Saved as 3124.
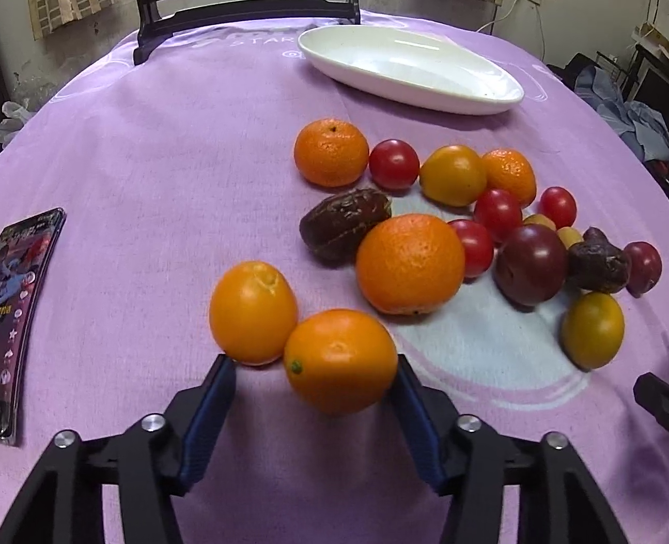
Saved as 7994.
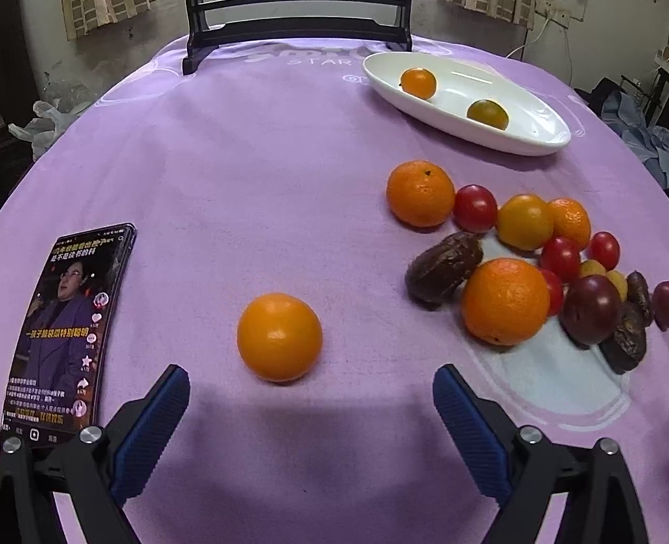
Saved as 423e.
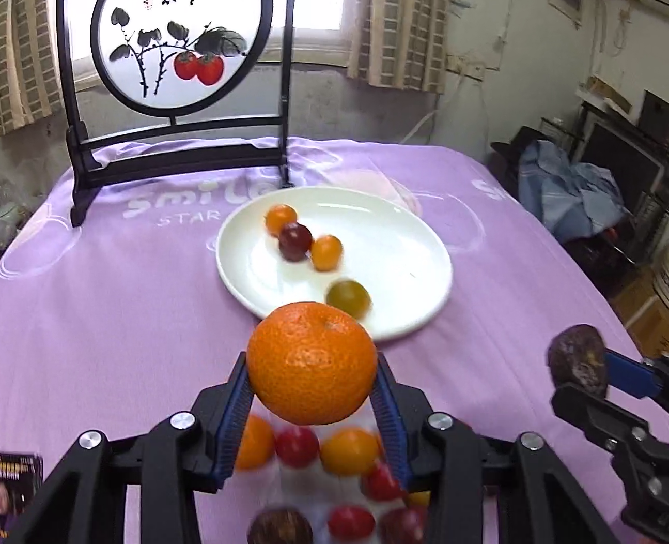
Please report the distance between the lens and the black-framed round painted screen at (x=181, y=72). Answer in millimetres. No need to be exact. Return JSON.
{"result_mm": 339}
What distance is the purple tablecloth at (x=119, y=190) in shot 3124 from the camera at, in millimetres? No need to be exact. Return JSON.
{"result_mm": 172}
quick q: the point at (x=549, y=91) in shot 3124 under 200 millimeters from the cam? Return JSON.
{"result": false}
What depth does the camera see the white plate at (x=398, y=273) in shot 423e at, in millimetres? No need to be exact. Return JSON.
{"result_mm": 354}
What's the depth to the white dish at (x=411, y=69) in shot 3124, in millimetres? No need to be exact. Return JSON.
{"result_mm": 311}
